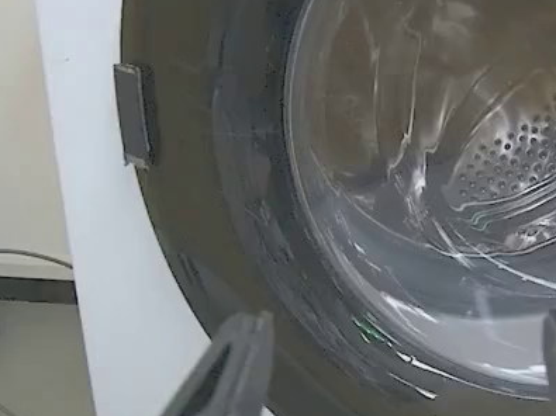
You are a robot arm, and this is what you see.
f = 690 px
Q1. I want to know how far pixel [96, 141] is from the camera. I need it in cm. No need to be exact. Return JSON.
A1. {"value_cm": 49}

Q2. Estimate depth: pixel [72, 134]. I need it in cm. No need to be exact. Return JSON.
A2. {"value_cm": 49}

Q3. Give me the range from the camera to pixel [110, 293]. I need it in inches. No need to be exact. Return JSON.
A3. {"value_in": 21}

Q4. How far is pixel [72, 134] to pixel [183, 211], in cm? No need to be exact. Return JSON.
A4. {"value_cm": 9}

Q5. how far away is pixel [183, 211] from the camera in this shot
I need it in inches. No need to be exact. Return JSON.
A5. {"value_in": 18}

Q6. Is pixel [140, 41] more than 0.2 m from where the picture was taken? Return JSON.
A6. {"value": true}

